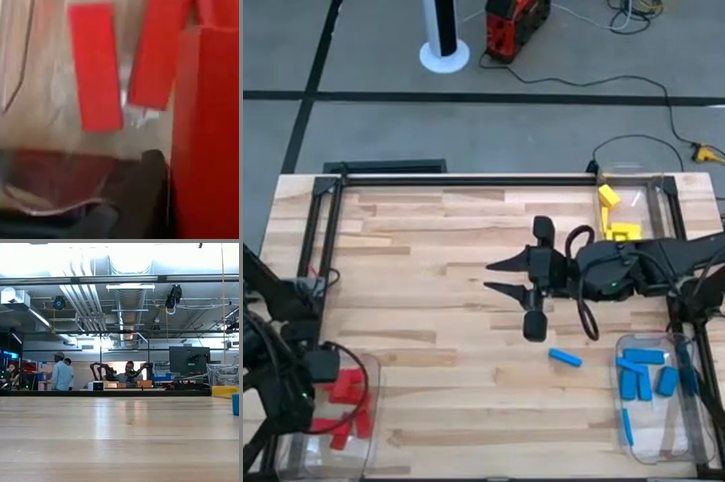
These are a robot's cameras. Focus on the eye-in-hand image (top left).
### Please tell me the depth of the small red rectangular block at [221, 151] as seen from the camera.
[A] 14 centimetres
[B] 7 centimetres
[C] 30 centimetres
[B]

### the camera and point [89, 169] less than 48 centimetres apart?
[A] Yes
[B] No
[A]

### How far does point [237, 39] lie from the point of view of this shot?
[A] 13 centimetres
[B] 29 centimetres
[C] 63 centimetres
[D] 6 centimetres
[D]

### distance from point [203, 80] to point [177, 221]?
[A] 6 centimetres
[B] 3 centimetres
[B]

### How far away does point [173, 199] sit from the point where this was shot?
[A] 4 centimetres
[B] 8 centimetres
[B]

### Give me the range from the camera to point [203, 80].
[A] 6 centimetres
[B] 3 centimetres
[A]

### Point [177, 221] vs point [200, 10]: is the first one farther from the camera?
[A] Yes
[B] No
[B]

